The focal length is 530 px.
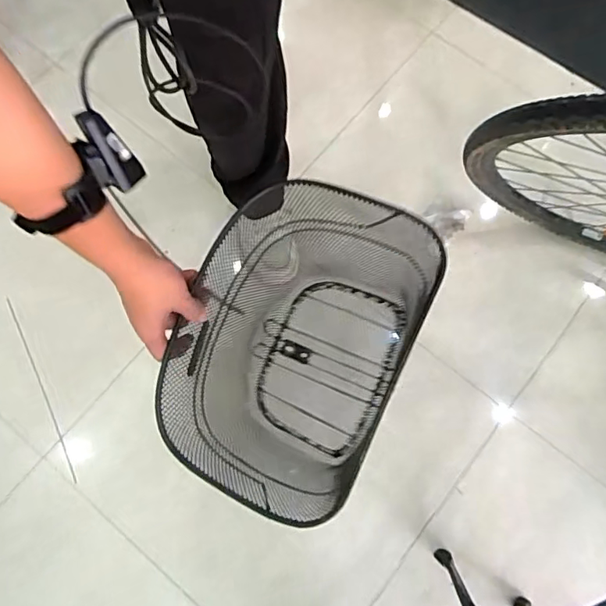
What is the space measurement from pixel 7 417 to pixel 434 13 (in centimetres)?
124.1

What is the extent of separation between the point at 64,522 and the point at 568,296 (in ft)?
3.35

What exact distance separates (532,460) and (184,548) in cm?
63.2

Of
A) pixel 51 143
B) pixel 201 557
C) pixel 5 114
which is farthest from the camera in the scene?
pixel 201 557

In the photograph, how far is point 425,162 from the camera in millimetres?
1147

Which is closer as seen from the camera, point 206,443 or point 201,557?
point 206,443

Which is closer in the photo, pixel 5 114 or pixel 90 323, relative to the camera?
pixel 5 114

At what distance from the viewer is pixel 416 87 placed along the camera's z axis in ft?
3.91

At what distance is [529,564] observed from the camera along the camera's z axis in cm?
91.6

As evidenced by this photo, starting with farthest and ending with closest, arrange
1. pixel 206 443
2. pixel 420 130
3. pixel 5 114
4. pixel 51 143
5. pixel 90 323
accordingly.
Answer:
pixel 420 130 → pixel 90 323 → pixel 206 443 → pixel 51 143 → pixel 5 114

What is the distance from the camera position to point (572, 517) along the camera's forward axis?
3.087 feet

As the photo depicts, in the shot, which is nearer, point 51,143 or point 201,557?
point 51,143

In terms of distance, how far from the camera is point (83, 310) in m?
1.04

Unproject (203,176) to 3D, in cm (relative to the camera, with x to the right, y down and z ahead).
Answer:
(-20.4, -26.0, 109.6)

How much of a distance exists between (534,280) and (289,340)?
22.01 inches

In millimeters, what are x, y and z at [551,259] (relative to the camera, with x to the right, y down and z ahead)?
(506, -88, 1087)

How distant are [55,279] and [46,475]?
36.6cm

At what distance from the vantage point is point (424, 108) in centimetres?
118.2

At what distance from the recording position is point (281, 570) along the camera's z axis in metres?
0.93

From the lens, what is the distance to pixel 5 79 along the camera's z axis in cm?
35.5

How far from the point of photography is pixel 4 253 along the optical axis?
1058mm

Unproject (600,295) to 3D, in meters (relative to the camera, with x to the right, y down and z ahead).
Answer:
(0.590, -0.015, 1.061)

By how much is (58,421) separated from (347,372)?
22.12 inches
